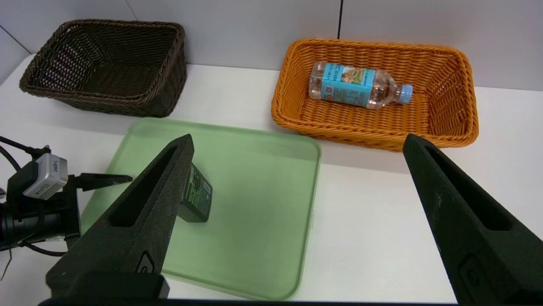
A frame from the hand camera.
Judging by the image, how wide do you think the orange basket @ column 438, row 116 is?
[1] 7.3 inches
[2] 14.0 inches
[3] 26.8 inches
1
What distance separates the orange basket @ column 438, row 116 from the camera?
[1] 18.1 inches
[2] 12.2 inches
1
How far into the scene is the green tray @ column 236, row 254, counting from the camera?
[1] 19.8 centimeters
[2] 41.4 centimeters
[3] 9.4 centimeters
2
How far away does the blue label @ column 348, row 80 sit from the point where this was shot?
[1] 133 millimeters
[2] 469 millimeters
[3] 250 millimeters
2
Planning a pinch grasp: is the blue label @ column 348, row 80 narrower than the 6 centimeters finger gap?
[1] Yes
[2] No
2
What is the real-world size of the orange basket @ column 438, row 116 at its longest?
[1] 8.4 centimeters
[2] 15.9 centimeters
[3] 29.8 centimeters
3
